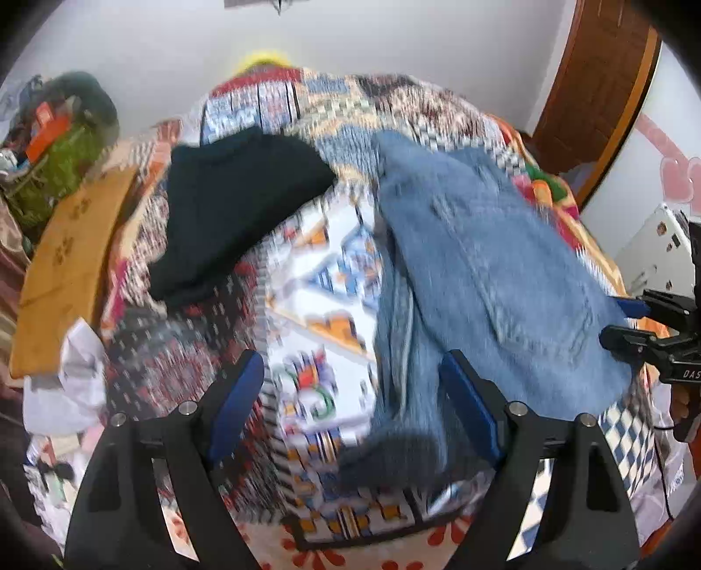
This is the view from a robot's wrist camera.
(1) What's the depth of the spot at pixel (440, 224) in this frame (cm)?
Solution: Roughly 16.6 cm from the viewpoint.
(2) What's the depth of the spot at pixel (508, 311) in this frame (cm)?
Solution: Roughly 13.4 cm from the viewpoint.
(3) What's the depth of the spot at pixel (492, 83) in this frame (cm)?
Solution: Roughly 133.2 cm from the viewpoint.
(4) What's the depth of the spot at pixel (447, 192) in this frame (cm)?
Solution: Roughly 17.8 cm from the viewpoint.
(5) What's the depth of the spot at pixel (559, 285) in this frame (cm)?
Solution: Roughly 14.7 cm from the viewpoint.
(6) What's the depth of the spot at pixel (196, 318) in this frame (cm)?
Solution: Roughly 27.3 cm from the viewpoint.
